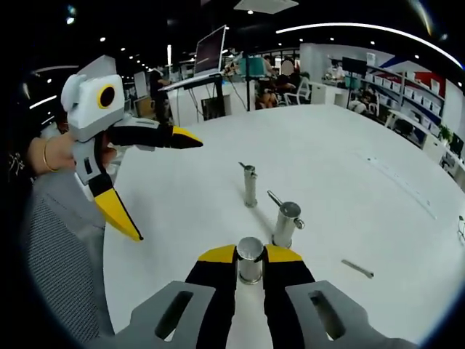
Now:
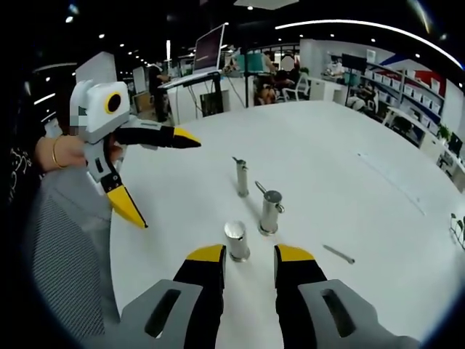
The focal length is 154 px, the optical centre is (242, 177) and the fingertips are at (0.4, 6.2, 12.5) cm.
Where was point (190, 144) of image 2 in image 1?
[191, 144]
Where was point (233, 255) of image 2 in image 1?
[244, 277]
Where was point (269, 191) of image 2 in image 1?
[285, 203]
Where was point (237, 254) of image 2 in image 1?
[248, 276]
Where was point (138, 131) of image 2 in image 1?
[133, 130]
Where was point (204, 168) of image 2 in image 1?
[207, 173]
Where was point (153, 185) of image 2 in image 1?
[151, 191]
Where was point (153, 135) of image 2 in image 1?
[150, 134]
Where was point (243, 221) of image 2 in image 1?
[257, 238]
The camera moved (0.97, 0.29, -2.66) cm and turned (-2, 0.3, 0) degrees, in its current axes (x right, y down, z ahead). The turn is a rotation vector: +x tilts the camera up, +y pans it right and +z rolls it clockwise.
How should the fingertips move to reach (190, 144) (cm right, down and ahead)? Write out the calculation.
Same point in image 1: (191, 144)
Lens distortion: small
Corrected for the turn = (191, 144) rotated by (2, -0.3, 0) degrees = (190, 138)
Disparity in y = 138 - 144 = -6 px, too small to triangulate
Depth ≈ 21.9 cm
Right of the camera ≈ -7.8 cm
Down from the camera ≈ -4.9 cm
From the fingertips = (right, down, depth) - fingertips = (-7.8, -4.9, 21.9) - (0.4, 6.2, 12.5) = (-8.2, -11.1, 9.4) cm
Between the fingers? no
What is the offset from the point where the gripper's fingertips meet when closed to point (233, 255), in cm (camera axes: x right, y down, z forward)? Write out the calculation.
Same point in image 1: (244, 277)
Lens distortion: too large to triangulate
Depth ≈ 15.9 cm
Right of the camera ≈ -1.0 cm
Down from the camera ≈ 8.9 cm
From the fingertips = (right, down, depth) - fingertips = (-1.0, 8.9, 15.9) - (0.4, 6.2, 12.5) = (-1.4, 2.7, 3.4) cm
Between the fingers? no
